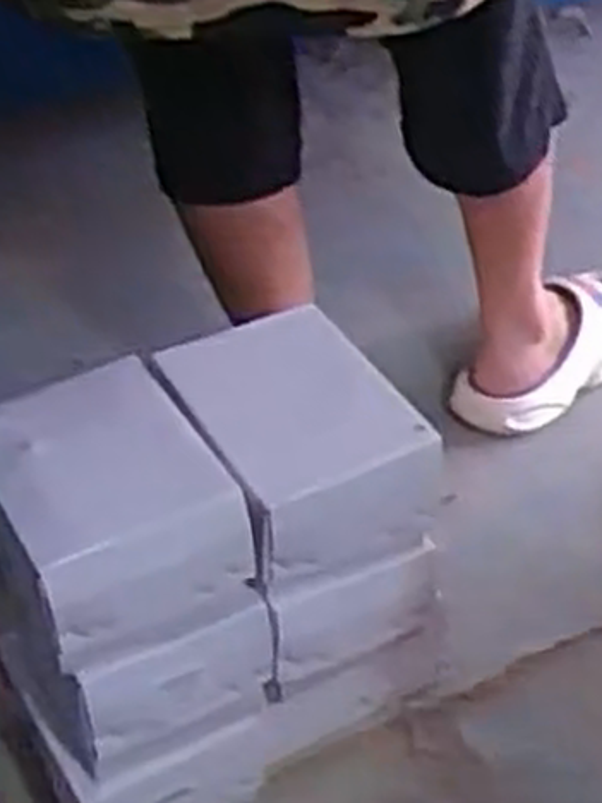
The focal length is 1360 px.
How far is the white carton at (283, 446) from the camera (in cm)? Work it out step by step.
Endpoints: (255, 320), (379, 559)
True size ≈ 18.6 cm
Apparent size = √((379 − 255)² + (559 − 320)²) = 269 px
Depth = focal length × true size / apparent size = 1360 × 18.6 / 269 = 94.0 cm
